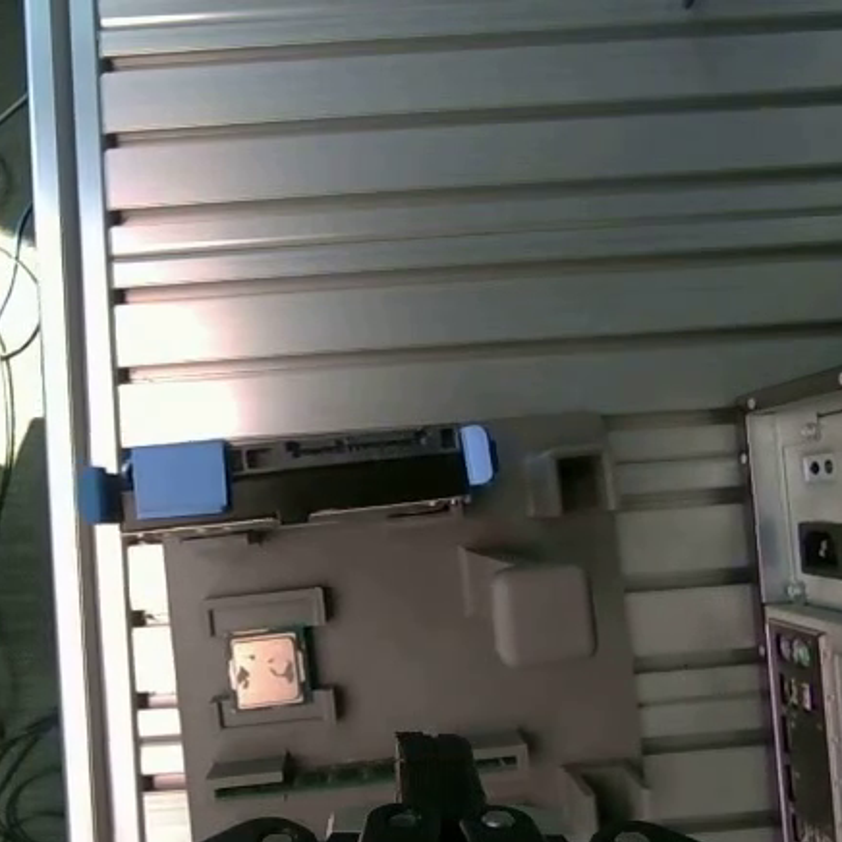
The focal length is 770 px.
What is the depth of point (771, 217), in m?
0.385
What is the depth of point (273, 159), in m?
0.383
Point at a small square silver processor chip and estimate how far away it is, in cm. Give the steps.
Position in the image: (267, 661)
Opposite edges: (231, 673), (304, 666)
Span in the image = √((304 - 231)² + (673 - 666)²) = 73 px
Actual span ≈ 3.4 cm
Distance = focal length × actual span / span in the image = 770 × 3.4 / 73 = 35.9 cm
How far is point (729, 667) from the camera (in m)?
0.373
